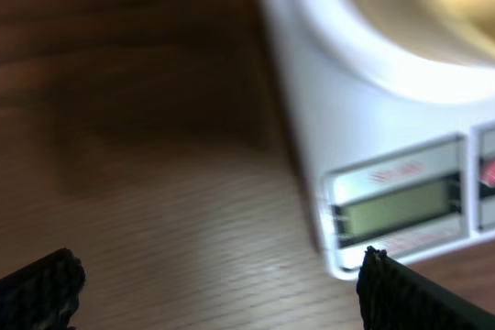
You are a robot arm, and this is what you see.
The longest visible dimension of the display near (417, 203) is 5.3 centimetres.
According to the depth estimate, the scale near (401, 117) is 13.2 centimetres from the camera.
